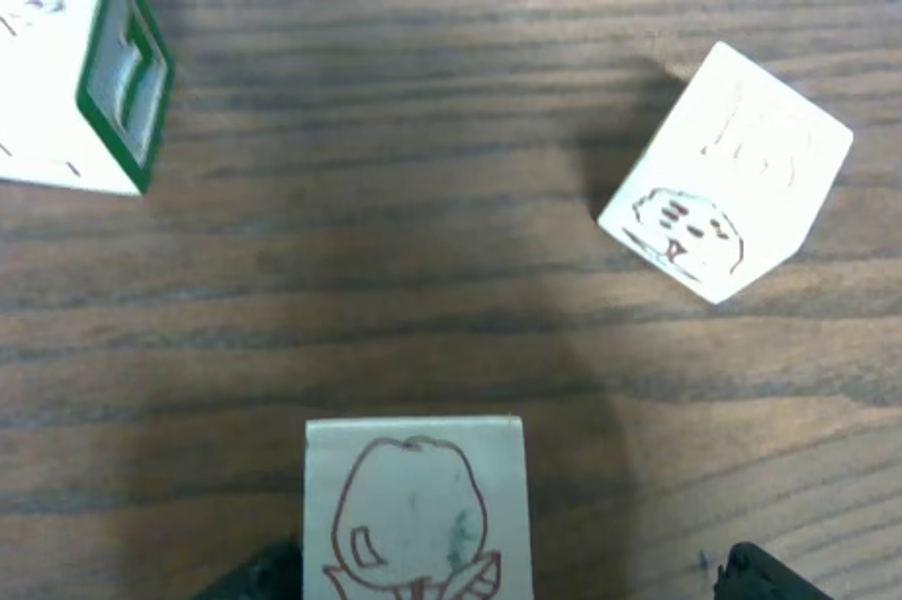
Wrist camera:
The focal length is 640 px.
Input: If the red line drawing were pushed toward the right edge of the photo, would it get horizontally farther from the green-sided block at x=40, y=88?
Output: Yes
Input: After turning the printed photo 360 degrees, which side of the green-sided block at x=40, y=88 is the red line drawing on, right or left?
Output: Right
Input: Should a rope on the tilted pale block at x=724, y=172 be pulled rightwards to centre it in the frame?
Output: No
